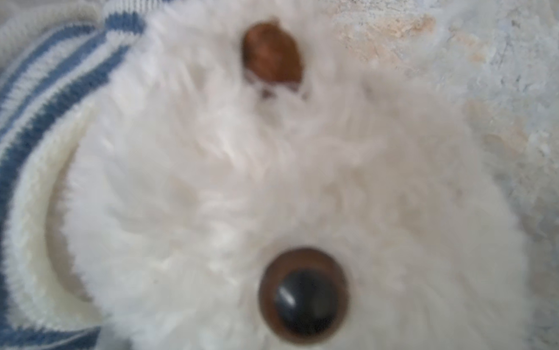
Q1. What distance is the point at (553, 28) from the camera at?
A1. 149 mm, roughly.

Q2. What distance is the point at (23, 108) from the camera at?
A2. 84 mm, roughly.

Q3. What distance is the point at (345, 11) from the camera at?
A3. 177 mm, roughly.

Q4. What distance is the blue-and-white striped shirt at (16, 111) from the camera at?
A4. 85 mm, roughly.

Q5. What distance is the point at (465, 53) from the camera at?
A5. 154 mm, roughly.

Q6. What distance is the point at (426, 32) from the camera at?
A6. 162 mm, roughly.

